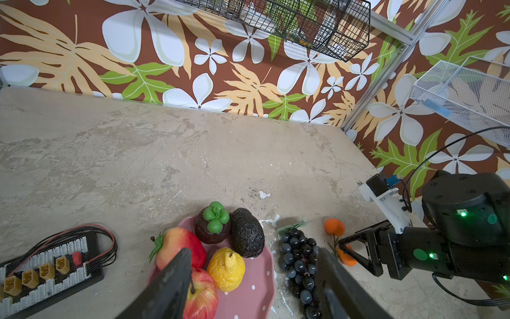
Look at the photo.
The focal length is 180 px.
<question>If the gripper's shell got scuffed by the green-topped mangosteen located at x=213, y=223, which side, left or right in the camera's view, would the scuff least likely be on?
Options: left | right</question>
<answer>right</answer>
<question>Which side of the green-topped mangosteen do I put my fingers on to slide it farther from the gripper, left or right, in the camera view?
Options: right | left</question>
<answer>right</answer>
